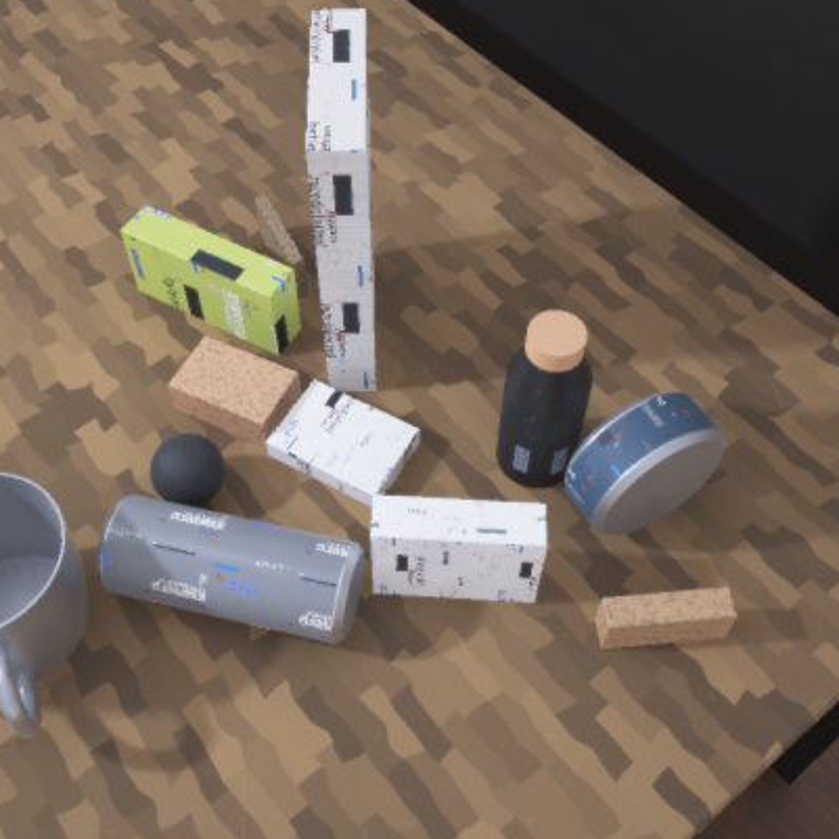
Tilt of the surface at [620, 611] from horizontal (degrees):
1 degree
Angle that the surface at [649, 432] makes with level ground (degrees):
11 degrees
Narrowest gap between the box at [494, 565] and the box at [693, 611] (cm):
3 cm
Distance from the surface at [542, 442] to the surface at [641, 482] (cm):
6 cm
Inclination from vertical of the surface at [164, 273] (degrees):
0 degrees
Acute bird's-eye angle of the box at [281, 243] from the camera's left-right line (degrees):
64 degrees
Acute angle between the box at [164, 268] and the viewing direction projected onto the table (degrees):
62 degrees
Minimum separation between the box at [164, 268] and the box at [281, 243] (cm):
2 cm
